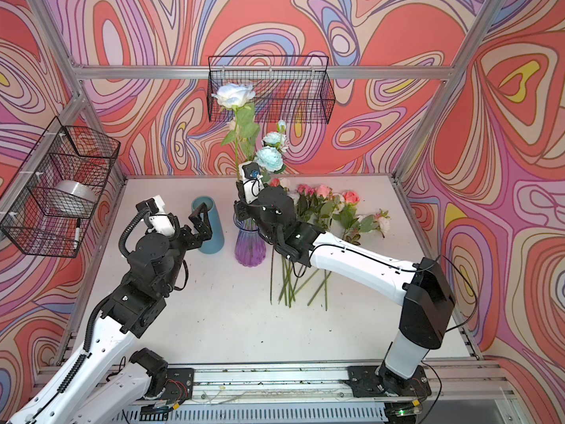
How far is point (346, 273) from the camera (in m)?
0.541
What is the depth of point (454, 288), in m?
0.956
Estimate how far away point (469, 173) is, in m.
0.877
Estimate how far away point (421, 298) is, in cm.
44.0
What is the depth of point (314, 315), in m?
0.873
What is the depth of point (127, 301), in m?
0.501
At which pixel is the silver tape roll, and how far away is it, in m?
(85, 191), 0.749 m
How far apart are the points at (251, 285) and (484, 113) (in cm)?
84.8
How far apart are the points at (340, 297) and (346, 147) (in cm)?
60.9
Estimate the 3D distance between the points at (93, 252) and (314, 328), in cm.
80.4
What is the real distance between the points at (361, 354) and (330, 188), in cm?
58.5
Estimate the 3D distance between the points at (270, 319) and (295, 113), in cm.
71.3
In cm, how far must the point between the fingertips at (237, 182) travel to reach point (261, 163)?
8.1
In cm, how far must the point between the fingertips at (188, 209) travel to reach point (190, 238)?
10.7
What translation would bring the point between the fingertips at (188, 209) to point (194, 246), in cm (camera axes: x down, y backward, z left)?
7.7, 7.1, -2.9
